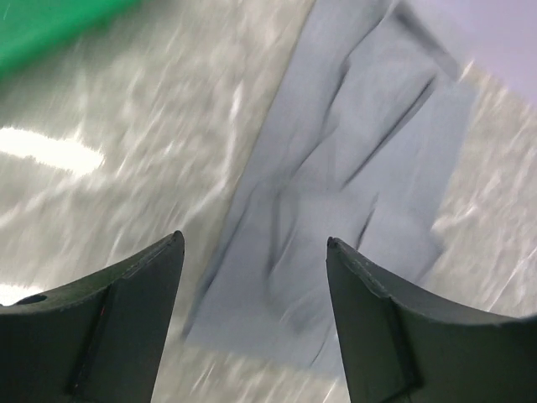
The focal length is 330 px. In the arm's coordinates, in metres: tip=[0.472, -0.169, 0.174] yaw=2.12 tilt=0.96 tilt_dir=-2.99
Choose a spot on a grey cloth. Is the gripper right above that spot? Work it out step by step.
Grey cloth: pixel (353, 159)
Going straight down, the gripper lands at: (175, 219)
Gap right in the picture ≈ 0.194 m
Gap up in the picture ≈ 0.063 m
Picture right, in the arm's axes = (cos(yaw), sin(yaw)) = (cos(2.12), sin(2.12)) = (-0.522, 0.853)
Picture up, in the arm's axes = (-sin(yaw), cos(yaw)) = (-0.853, -0.522)
Move = gap right · picture right + gap up · picture up = 0.194 · (-0.522, 0.853) + 0.063 · (-0.853, -0.522) = (-0.155, 0.133) m
Goal = tip + move = (0.472, -0.169) + (-0.155, 0.133) = (0.317, -0.036) m
Distance to move = √((-0.155)² + 0.133²) = 0.204 m
Lined up (within 0.02 m)? 0.204 ≥ 0.02, so no
